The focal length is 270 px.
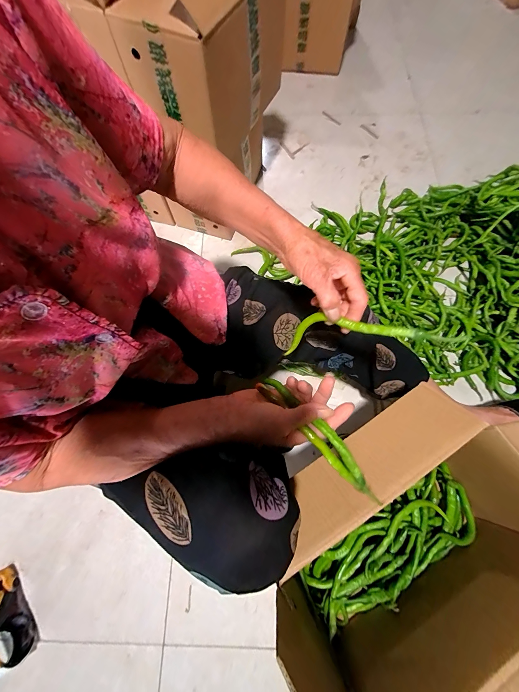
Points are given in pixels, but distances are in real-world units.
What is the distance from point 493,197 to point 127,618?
140.0cm

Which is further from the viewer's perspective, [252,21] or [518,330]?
[518,330]

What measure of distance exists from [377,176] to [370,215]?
0.673 ft

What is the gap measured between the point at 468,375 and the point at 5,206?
0.920 metres

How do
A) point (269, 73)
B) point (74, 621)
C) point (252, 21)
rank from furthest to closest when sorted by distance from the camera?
1. point (269, 73)
2. point (74, 621)
3. point (252, 21)

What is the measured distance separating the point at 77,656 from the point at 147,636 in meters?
0.162

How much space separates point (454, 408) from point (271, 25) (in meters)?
0.981

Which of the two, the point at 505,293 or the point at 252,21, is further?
the point at 505,293

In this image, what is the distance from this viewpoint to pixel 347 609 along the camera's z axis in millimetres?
474

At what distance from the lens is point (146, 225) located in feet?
1.014

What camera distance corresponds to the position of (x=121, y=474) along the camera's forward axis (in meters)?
0.307

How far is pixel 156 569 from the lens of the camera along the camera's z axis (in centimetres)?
61.5

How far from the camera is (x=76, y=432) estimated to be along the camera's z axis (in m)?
0.313

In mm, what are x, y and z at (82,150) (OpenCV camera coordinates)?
(-144, -159, 222)

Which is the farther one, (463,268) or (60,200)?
(463,268)

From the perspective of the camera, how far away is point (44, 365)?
0.763 feet

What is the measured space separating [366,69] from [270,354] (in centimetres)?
156.6

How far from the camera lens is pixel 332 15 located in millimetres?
974

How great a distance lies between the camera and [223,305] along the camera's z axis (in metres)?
0.475

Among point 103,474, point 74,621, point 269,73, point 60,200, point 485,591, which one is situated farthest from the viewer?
point 269,73

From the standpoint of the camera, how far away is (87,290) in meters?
0.242

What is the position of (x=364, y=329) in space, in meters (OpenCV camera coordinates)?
(0.124, -0.020, 0.324)

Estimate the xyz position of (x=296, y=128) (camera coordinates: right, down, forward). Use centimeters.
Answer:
(14.5, -85.7, 107.6)
